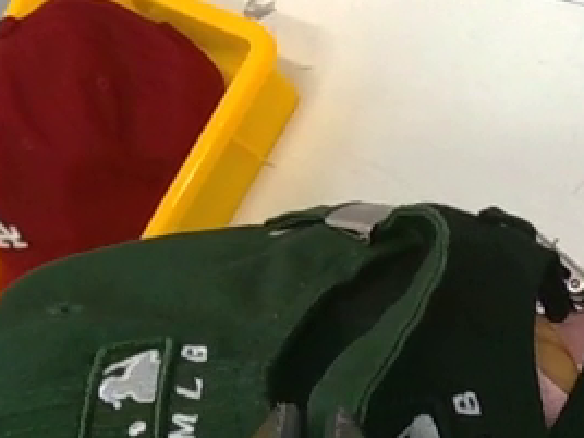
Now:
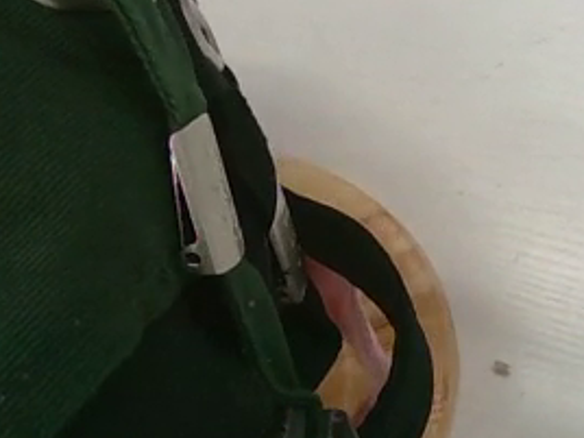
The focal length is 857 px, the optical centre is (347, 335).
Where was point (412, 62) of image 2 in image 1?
out of view
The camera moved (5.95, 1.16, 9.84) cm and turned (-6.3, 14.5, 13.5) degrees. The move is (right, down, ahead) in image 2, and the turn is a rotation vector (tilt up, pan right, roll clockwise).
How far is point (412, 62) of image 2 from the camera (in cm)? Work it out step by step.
Same point in image 1: out of view, so can't triangulate
Depth by eye ~ 31.3 cm
